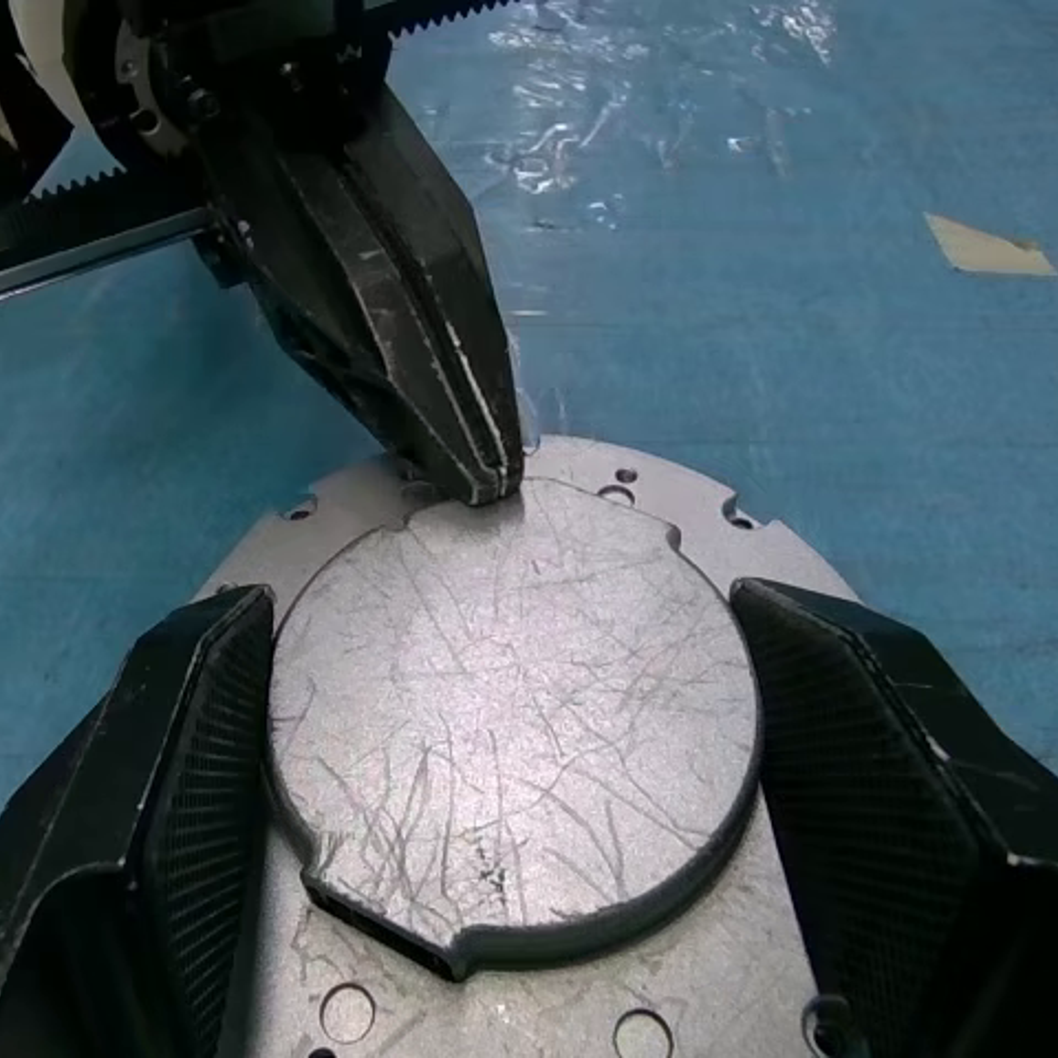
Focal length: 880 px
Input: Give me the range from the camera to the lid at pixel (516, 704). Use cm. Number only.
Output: 9.0
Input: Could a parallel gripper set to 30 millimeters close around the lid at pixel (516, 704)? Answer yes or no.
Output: no
